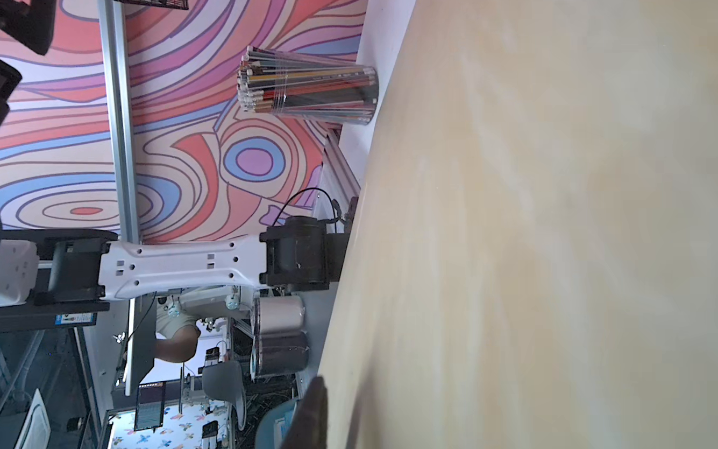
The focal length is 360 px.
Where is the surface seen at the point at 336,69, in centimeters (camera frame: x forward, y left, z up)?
(50.1, 3.3, 20.9)

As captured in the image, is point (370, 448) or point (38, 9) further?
point (38, 9)

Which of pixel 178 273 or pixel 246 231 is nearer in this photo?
pixel 178 273

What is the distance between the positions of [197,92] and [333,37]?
0.846 feet

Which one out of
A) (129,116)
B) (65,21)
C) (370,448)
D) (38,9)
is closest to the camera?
(370,448)

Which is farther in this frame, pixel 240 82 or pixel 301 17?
pixel 301 17

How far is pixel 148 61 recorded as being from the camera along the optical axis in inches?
22.36

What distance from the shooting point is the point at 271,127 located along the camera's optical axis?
0.694 metres

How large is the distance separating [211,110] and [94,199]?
0.878 ft

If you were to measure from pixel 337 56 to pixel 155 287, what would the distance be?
46.7cm

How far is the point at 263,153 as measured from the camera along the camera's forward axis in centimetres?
72.0

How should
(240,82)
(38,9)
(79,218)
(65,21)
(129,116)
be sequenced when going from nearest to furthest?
1. (38,9)
2. (240,82)
3. (65,21)
4. (129,116)
5. (79,218)

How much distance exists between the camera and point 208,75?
608mm

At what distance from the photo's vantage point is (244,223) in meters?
0.802

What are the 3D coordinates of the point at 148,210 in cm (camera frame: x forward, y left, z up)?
(71.7, 41.4, 2.9)

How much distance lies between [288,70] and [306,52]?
0.648 ft

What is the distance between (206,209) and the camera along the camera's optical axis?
75.4cm

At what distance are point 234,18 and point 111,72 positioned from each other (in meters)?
0.204

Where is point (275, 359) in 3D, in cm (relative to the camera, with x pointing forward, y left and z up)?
(81.0, 17.9, -26.5)

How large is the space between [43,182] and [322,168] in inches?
19.46

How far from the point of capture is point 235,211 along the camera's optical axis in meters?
0.777

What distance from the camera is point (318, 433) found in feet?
0.247

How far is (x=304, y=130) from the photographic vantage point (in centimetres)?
71.8
